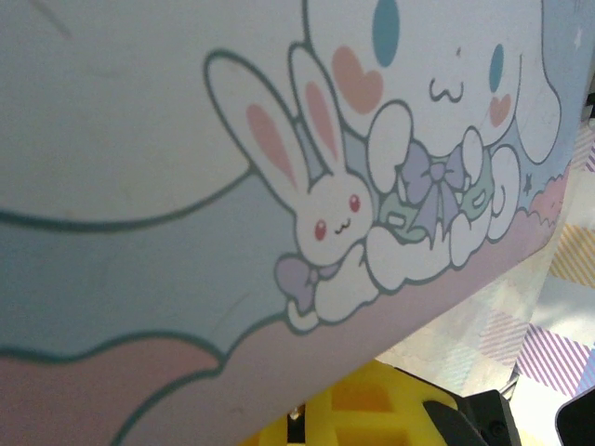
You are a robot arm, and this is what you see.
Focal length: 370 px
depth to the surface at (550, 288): 60 centimeters
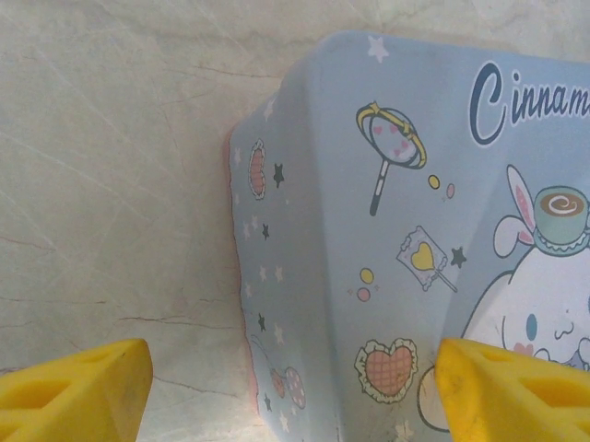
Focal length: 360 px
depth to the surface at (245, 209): 13 centimeters
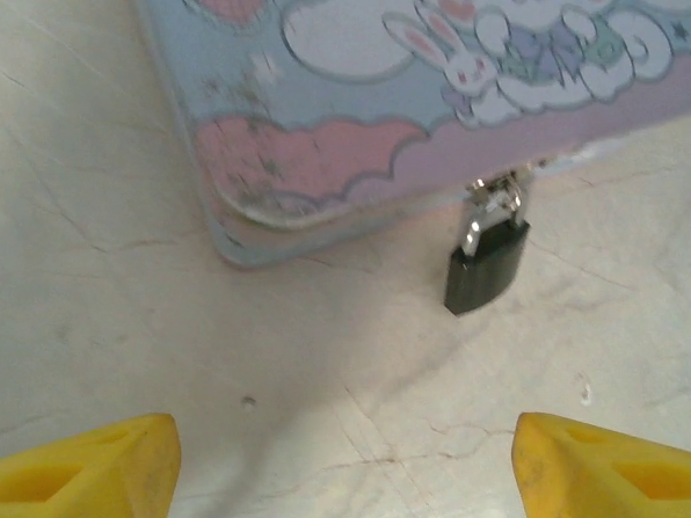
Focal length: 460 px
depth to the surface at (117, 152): 15 centimeters
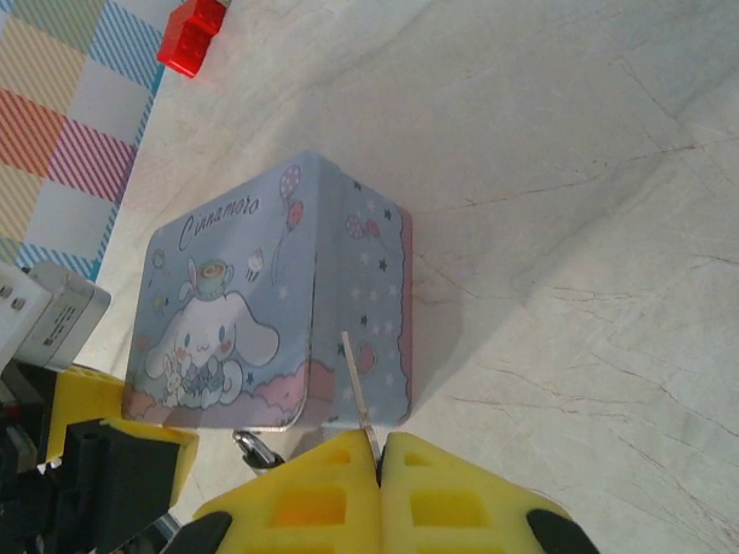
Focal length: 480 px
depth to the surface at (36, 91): 60 centimeters
